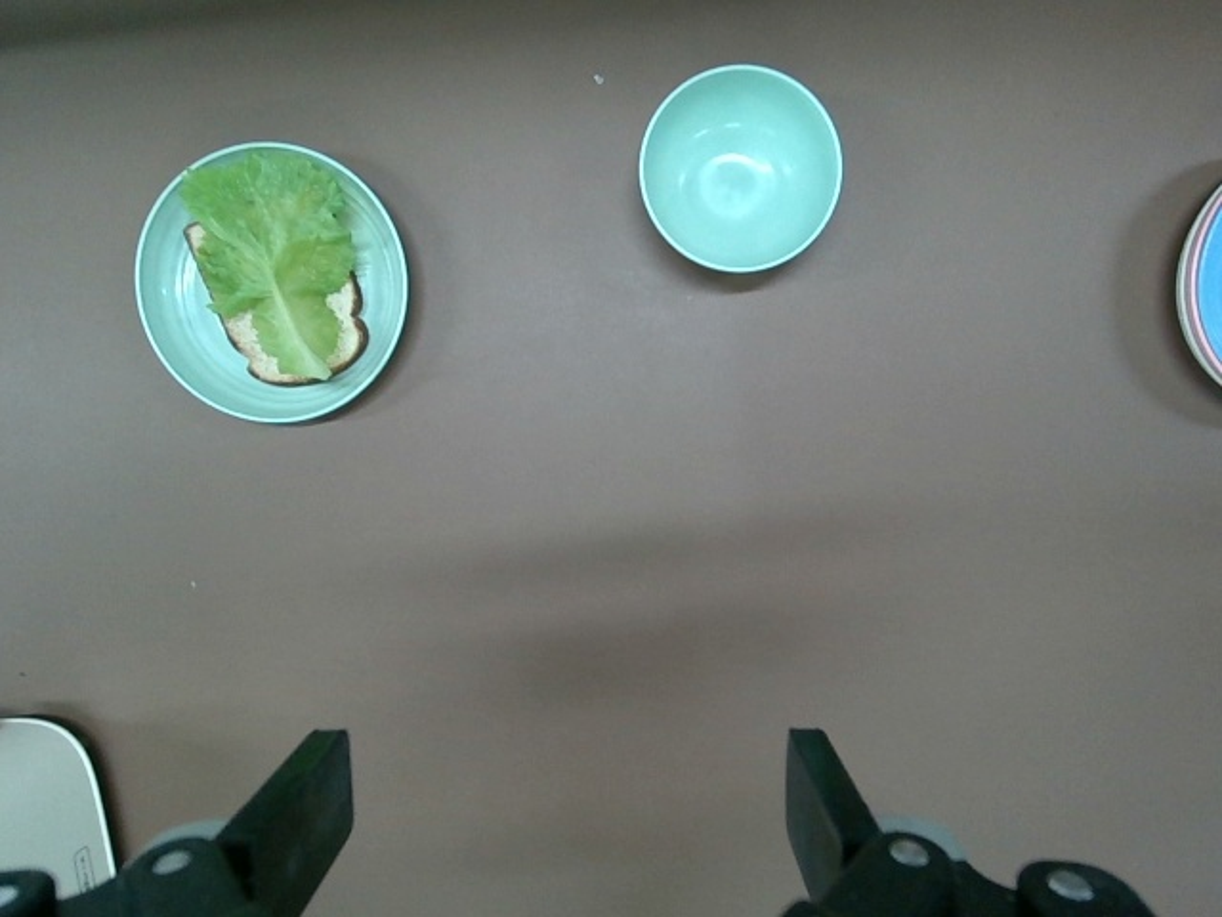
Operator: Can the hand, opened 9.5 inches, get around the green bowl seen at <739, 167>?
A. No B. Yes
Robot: B
